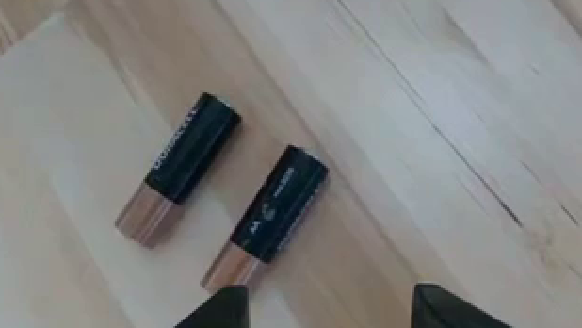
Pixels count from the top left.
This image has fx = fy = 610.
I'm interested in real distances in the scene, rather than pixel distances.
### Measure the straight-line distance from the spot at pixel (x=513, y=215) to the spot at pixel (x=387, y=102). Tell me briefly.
~4.8 cm

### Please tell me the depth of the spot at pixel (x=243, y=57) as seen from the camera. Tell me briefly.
The depth is 19.1 cm.

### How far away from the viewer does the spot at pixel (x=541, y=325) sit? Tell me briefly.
About 16.1 cm.

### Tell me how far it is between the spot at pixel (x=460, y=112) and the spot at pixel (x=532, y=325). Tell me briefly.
Around 6.2 cm.

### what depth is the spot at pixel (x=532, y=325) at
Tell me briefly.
Maybe 16.2 cm.

